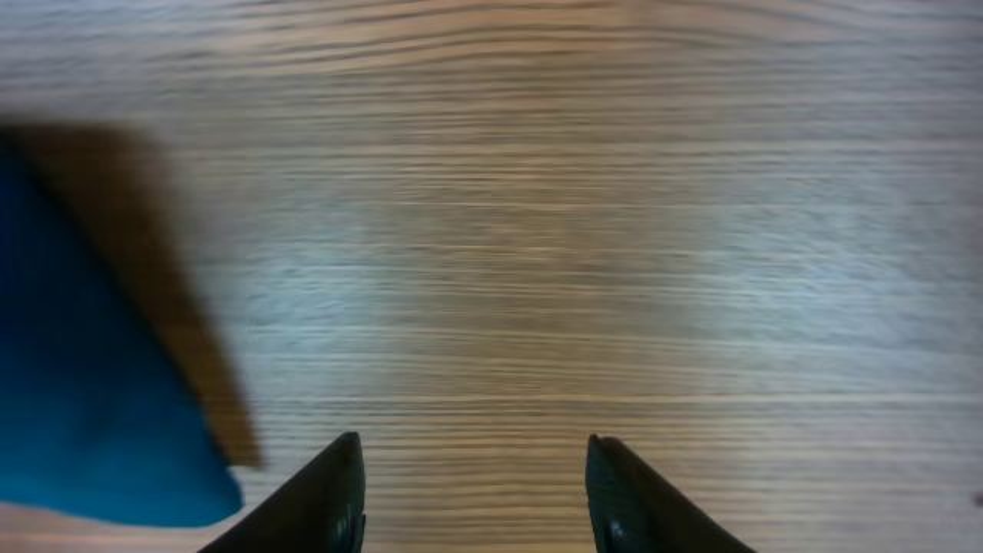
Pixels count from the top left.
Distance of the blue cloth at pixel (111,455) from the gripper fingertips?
15.9cm
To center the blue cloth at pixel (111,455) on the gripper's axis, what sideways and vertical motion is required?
13.4cm left, 6.0cm down
